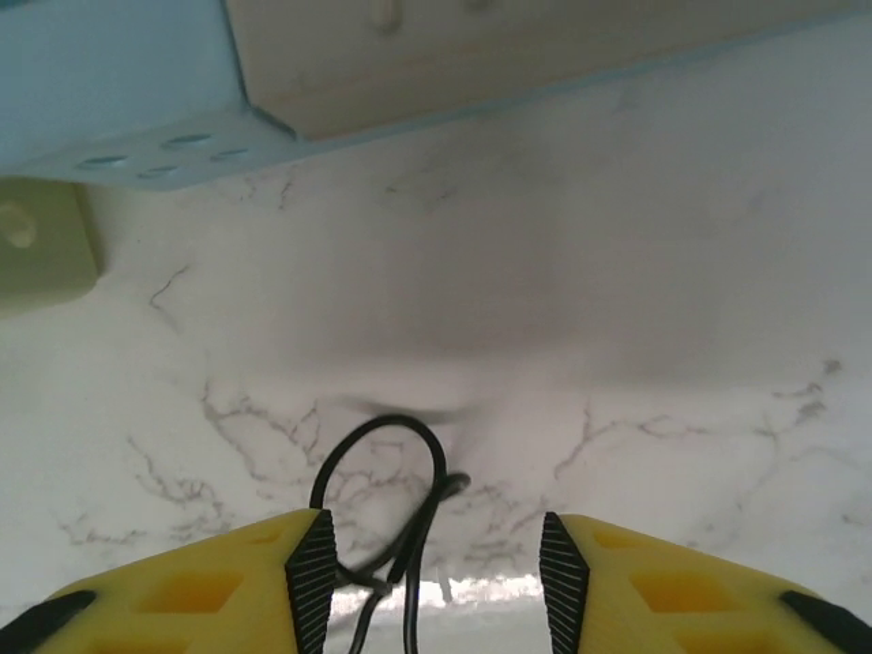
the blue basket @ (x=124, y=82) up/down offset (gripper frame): Up by 7.2 cm
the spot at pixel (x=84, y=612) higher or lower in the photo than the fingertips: Lower
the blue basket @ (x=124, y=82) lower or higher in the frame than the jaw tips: Higher
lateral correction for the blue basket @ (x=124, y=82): Left
